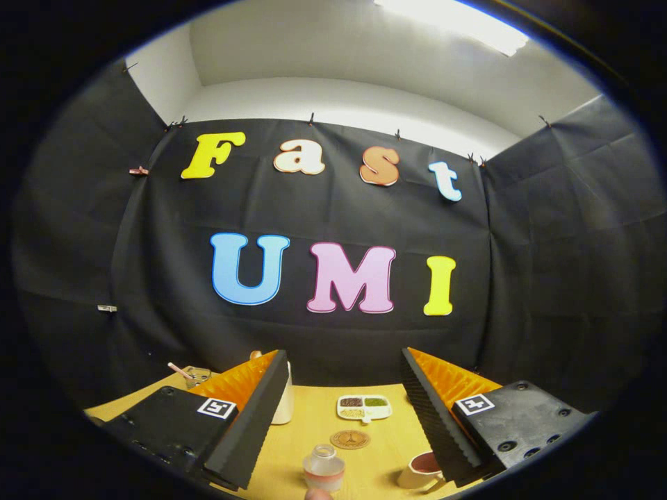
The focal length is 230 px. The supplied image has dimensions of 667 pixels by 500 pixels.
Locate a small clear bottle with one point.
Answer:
(323, 469)

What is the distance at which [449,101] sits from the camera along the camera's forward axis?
4.715ft

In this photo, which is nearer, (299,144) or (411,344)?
(411,344)

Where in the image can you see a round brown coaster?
[351,439]

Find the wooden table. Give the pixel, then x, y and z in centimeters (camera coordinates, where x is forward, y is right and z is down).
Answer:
[312,423], at (39.8, -6.2, 48.8)

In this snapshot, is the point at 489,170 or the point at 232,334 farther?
the point at 489,170

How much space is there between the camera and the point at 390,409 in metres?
0.47

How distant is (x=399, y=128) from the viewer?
3.903ft

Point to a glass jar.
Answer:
(195, 376)

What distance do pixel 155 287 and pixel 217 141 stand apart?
0.80 metres

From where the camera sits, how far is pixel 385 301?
83.1 centimetres

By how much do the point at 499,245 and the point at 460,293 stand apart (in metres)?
0.40

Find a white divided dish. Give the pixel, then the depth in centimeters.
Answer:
(364, 407), 47.7 centimeters

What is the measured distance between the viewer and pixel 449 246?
95.6 centimetres

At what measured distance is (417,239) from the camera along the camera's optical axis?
929 mm

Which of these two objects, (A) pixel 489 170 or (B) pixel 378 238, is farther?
(A) pixel 489 170

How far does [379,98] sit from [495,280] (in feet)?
5.21

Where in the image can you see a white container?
(283,403)

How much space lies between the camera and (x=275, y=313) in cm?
74.8

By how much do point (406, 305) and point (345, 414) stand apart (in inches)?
21.16

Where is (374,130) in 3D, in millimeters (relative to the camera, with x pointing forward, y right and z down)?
(1129, 222, -791)

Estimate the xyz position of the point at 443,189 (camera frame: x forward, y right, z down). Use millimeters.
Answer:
(1040, 561, -363)

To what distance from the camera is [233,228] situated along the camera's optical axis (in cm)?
79.5
